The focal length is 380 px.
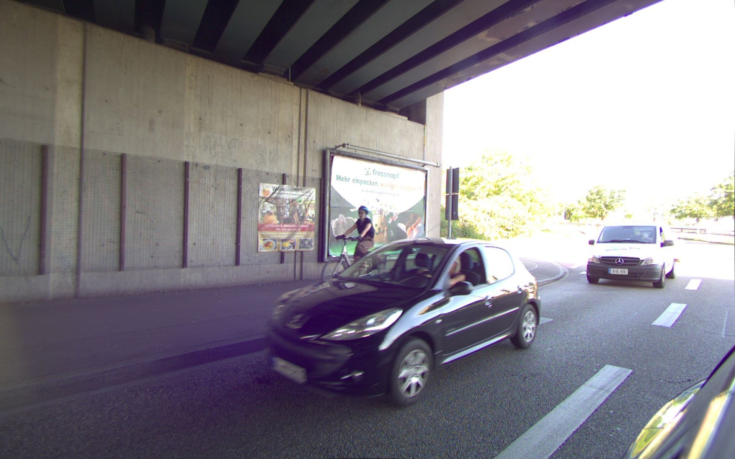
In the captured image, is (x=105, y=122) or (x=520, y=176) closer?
(x=105, y=122)

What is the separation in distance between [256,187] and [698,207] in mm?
69805

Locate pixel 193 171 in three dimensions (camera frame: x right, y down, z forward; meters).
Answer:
(-3.34, -1.02, 7.49)

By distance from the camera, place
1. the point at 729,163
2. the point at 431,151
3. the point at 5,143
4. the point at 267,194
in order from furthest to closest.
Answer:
1. the point at 729,163
2. the point at 431,151
3. the point at 267,194
4. the point at 5,143

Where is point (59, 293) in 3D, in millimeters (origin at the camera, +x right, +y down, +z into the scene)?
(-4962, 1073, 6211)

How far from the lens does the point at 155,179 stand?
7066 mm

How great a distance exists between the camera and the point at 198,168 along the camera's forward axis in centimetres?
755

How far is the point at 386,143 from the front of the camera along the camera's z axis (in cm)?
1085

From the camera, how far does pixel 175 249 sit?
23.9 ft

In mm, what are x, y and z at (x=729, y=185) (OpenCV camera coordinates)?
(42495, -4435, 44027)

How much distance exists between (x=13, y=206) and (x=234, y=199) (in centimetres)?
344

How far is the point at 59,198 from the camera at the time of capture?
6.20 meters

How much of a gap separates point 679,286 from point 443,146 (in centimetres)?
768

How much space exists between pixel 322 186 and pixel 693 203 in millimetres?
68058

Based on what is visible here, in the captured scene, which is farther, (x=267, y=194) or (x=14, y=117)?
(x=267, y=194)

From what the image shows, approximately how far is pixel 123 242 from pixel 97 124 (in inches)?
78.5

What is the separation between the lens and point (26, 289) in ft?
19.4

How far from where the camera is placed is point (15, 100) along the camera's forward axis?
5.80 meters

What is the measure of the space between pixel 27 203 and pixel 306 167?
516 centimetres

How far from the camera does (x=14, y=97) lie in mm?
5812

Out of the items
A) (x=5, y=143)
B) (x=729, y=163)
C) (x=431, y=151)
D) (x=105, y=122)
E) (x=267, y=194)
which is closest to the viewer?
(x=5, y=143)

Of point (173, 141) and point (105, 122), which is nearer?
point (105, 122)

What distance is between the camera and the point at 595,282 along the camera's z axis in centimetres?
1138
